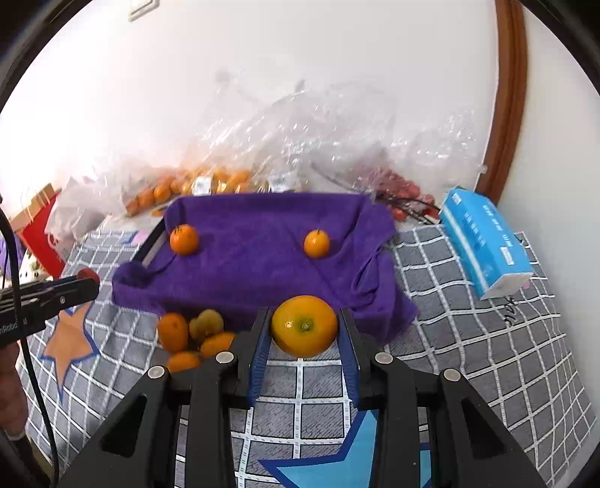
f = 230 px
Operator: what depth is the blue tissue pack at pixel <483, 243> at
(in inches) Digits only.
Robot: 8.6
Operator: Order the point at <434, 325> and the yellow-orange citrus at pixel <304, 332> by distance to the camera: which is closest?
Robot: yellow-orange citrus at pixel <304, 332>
Operator: Quick one: depth of the point at <494, 185>? (in inches) Digits only.
Robot: 15.9
Operator: Please report the distance between the lens and the green fruit at pixel <195, 333>. (in inches) Digits only.
Robot: 7.9
Operator: distance from camera to the point at <418, 247>? (in inches) Digits only.
Robot: 11.5
Operator: Which is further off, the point at <317, 264> or the point at <228, 220>?
Robot: point at <228, 220>
Operator: Who's closer to the camera, the point at <398, 139> or the point at <493, 329>?
Robot: point at <493, 329>
